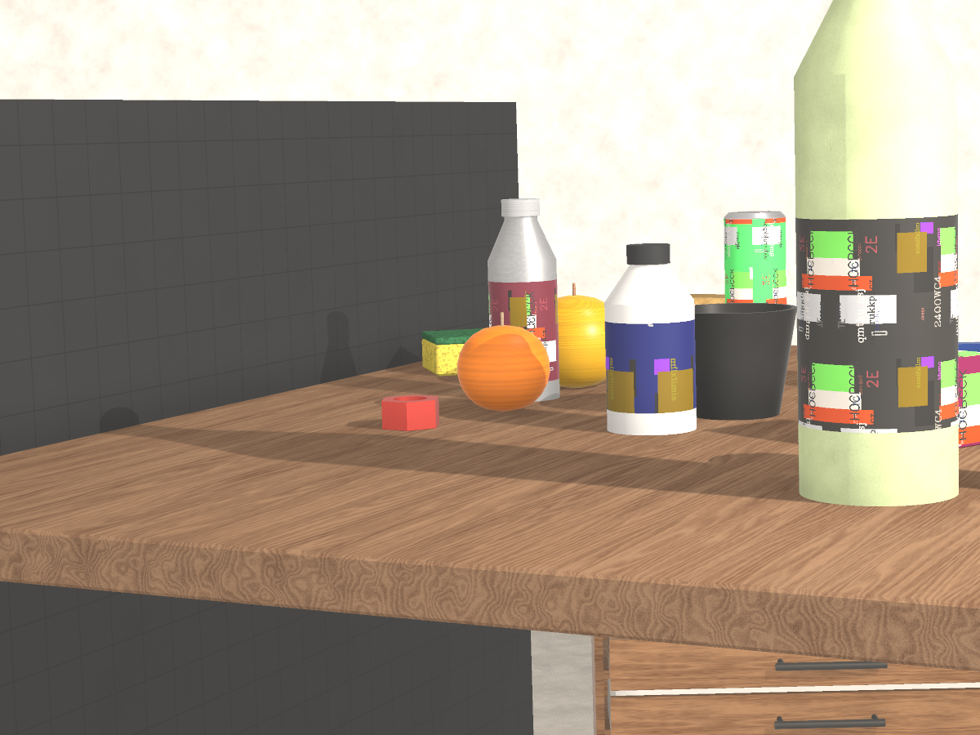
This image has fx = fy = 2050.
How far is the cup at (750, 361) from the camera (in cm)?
148.7
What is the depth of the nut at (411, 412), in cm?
143.9
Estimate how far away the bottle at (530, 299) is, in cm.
157.5
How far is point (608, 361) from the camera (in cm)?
141.1
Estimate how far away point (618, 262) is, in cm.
418.5
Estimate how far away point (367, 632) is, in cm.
183.2
